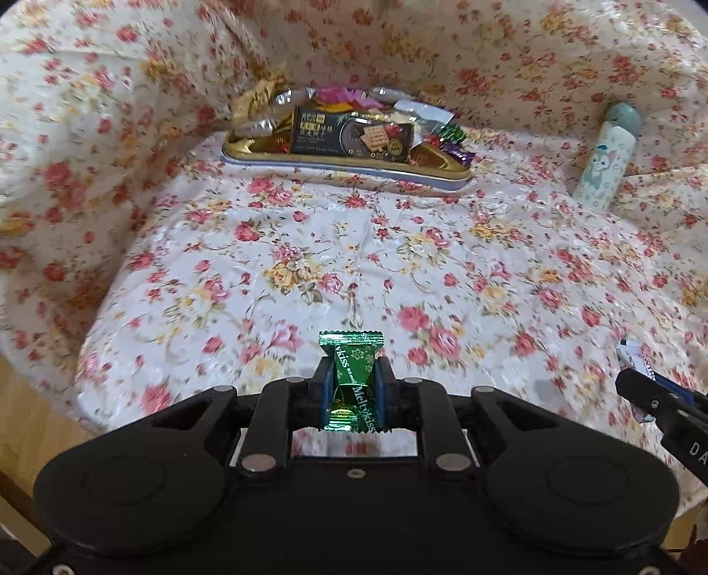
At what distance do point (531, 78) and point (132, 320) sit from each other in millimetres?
581

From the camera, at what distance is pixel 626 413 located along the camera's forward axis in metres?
0.24

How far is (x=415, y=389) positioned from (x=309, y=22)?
495mm

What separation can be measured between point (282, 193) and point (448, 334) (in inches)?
8.92

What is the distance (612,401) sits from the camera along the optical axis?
0.812 feet

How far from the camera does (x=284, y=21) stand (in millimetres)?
355

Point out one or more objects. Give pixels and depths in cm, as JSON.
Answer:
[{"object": "dark cracker box", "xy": [352, 137], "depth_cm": 34.5}, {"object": "gold snack tray", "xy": [344, 162], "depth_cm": 34.9}, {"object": "green Meltykiss candy", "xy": [354, 381], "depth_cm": 13.5}, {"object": "floral-covered desk", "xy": [398, 248], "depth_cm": 32.4}]

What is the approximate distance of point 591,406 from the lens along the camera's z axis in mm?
243

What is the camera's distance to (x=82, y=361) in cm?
21.3

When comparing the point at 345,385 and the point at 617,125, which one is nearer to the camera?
the point at 345,385

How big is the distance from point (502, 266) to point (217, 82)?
1.400ft

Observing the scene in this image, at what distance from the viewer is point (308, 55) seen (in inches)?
16.19

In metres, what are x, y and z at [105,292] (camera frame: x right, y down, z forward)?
(-0.286, 0.004, 0.293)

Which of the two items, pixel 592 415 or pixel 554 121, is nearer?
pixel 592 415

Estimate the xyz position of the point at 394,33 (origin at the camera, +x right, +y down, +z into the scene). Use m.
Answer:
(0.050, -0.348, 0.350)

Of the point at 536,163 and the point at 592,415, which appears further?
the point at 536,163

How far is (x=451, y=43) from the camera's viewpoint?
348mm

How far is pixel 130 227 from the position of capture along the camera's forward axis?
31.6 centimetres
